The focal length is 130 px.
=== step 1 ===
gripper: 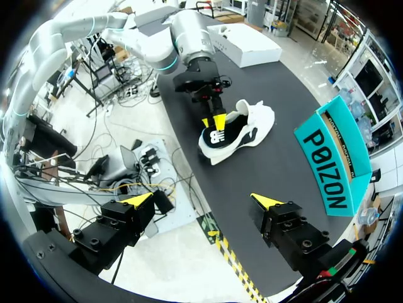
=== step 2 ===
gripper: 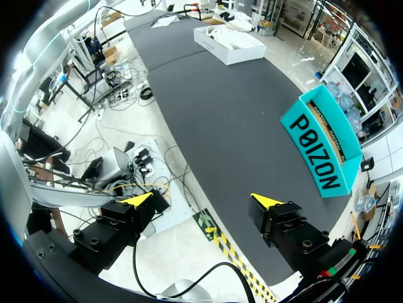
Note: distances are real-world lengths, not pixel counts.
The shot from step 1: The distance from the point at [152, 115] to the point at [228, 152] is 1.275 metres.
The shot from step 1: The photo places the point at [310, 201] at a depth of 0.347 metres.
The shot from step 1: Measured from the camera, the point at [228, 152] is 0.364 metres away.
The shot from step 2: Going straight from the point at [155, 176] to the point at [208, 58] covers 0.961 metres.
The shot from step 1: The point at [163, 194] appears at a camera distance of 1.014 metres.
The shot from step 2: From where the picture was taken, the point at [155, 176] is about 1.064 metres away.
